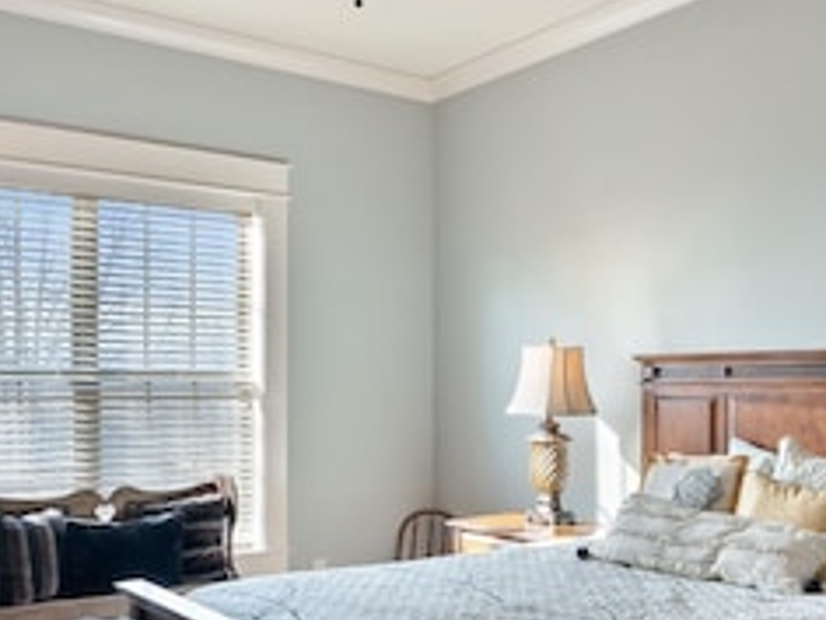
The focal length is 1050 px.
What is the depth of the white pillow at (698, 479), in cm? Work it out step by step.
Edge pixels: (643, 473), (738, 489)
Physical span ≈ 32.0 cm
Span in the image = sqrt((738 - 643)^2 + (489 - 473)^2) = 96 px
Depth = focal length * physical span / span in the image = 1050 * 32.0 / 96 = 350.0 cm
